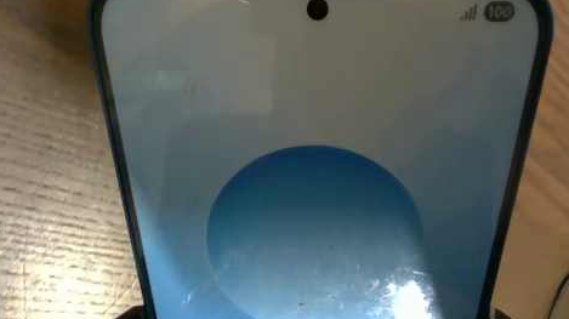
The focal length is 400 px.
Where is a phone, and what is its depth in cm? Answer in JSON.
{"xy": [320, 98], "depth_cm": 6.9}
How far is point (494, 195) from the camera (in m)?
0.074
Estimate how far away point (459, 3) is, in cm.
6.2
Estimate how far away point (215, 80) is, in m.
0.068
